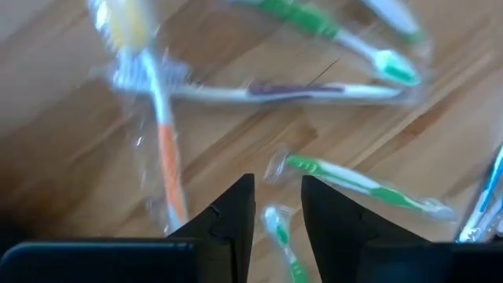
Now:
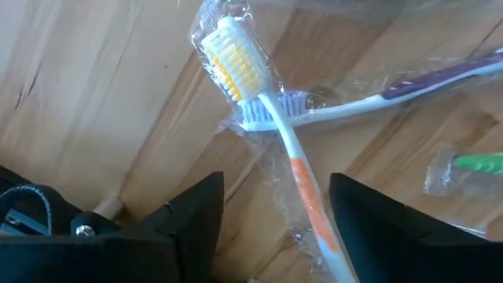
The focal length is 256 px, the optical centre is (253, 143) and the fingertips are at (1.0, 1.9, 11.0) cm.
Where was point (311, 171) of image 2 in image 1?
[176, 142]
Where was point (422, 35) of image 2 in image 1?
[285, 55]
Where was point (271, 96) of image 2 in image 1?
[154, 57]
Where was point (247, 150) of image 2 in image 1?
[117, 109]
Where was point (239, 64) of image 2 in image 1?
[128, 8]
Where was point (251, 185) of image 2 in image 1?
[112, 146]
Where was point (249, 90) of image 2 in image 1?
[132, 40]
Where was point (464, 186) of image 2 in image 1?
[289, 179]
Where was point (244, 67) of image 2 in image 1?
[133, 14]
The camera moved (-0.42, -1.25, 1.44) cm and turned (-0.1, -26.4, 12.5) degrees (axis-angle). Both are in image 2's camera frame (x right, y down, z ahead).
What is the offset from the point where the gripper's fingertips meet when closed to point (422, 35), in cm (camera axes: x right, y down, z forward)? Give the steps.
Same point in image 1: (285, 55)
Lens distortion: small, but the parallax is too slight for a reliable depth
Depth by eye ≈ 10.7 cm
Right of the camera ≈ 7.2 cm
Down from the camera ≈ -4.6 cm
Offset = (right, down, depth) − fingertips = (7.2, -4.6, 10.7) − (1.0, 1.9, 11.0) = (6.2, -6.5, -0.3) cm
Between the fingers? no
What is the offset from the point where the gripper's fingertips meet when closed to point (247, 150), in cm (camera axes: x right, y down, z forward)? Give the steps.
Same point in image 1: (117, 109)
Lens distortion: small
With the camera's turn undone = (117, 109) rotated by (0.1, 26.4, -12.5) degrees = (242, 127)
Shift in y = 127 − 150 = -23 px
Pixels from centre = 127 − 143 = -16 px
Depth = (focal length × move down − pixels from centre × move ahead) / shift = (256 × (-1.25) − (-16) × 1.44) / (-23) = (-320 − (-23.04)) / (-23) = -296.96 / (-23) = 12.9 cm
Right of the camera = (x − centre x) × depth / focal length = (247 − 253) × 12.9 / 256 = -0.3 cm
Down from the camera = (y − centre y) × depth / focal length = (150 − 143) × 12.9 / 256 = 0.4 cm
Offset = (right, down, depth) − fingertips = (-0.3, 0.4, 12.9) − (1.0, 1.9, 11.0) = (-1.3, -1.5, 1.9) cm
Between the fingers? no
